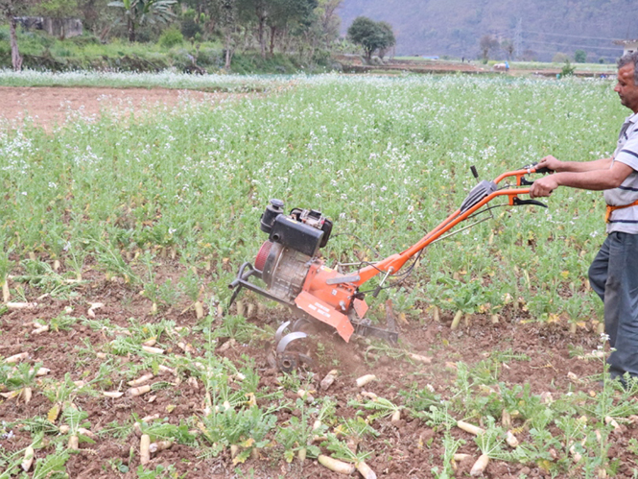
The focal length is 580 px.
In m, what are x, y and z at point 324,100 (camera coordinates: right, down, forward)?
(0.15, -3.78, 15.91)

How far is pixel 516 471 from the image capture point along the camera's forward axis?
3.24m

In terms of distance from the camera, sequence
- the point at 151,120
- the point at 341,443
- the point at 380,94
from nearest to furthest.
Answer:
the point at 341,443
the point at 151,120
the point at 380,94

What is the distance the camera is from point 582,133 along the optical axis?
11.4 metres

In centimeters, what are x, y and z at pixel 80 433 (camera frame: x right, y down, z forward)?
(-139, 113, 337)

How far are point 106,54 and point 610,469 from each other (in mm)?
33572

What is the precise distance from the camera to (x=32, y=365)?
4.06 m

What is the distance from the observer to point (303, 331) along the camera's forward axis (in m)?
4.26

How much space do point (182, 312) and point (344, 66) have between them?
173 feet

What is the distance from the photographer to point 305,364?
413 cm

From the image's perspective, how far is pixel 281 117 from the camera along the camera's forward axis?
12167 millimetres

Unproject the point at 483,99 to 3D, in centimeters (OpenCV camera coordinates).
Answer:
(469, -401, 1682)

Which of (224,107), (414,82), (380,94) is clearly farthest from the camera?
(414,82)

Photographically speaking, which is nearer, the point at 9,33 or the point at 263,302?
the point at 263,302

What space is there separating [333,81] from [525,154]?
54.6 ft

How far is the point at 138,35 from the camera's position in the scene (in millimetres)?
40328

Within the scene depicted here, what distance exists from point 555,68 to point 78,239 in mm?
58944

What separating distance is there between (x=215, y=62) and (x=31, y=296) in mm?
37738

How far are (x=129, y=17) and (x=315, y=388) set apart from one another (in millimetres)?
40343

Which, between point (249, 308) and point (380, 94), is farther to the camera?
point (380, 94)

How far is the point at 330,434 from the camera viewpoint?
3.39 metres

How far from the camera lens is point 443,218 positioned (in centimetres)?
669

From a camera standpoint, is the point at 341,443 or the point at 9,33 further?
the point at 9,33
